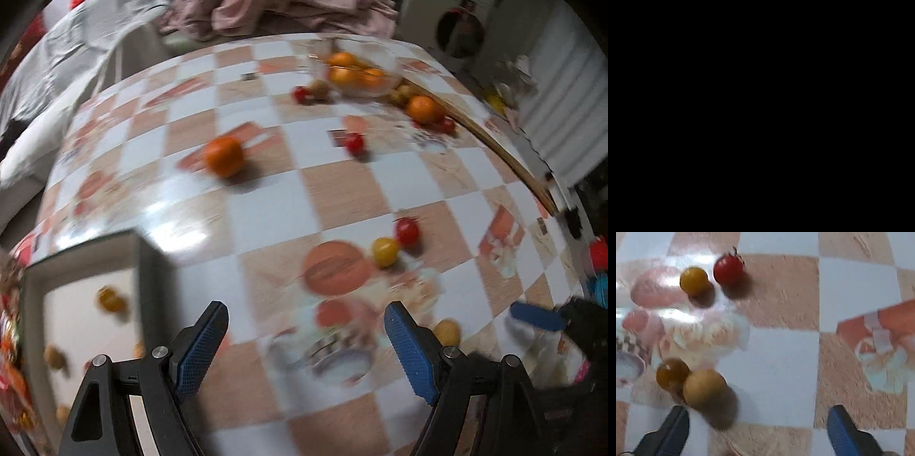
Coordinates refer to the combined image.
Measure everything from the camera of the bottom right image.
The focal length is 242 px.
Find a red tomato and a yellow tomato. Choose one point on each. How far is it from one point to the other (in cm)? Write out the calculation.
Red tomato: at (728, 269), depth ≈ 16.3 cm
Yellow tomato: at (693, 281), depth ≈ 16.5 cm
Difference in the image plane ≈ 2.6 cm
Depth difference = 16.5 - 16.3 = 0.2 cm
Total distance = √(difference in the image plane² + depth difference²) = √(2.6² + 0.2²) = 2.6 cm
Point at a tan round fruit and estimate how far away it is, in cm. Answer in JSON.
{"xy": [704, 389], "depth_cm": 13.6}
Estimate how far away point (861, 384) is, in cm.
14.8
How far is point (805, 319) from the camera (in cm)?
16.4
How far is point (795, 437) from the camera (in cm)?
14.3
